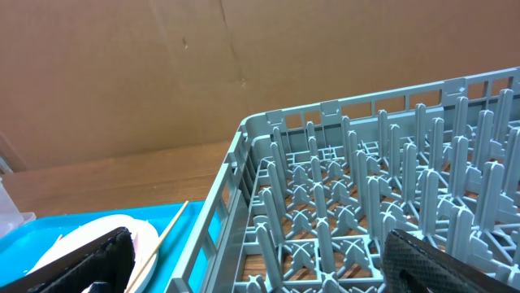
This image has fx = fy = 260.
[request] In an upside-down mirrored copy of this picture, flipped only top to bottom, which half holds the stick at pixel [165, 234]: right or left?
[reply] Left.
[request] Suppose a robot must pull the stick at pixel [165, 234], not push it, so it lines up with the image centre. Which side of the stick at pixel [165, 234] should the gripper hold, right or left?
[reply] Right.
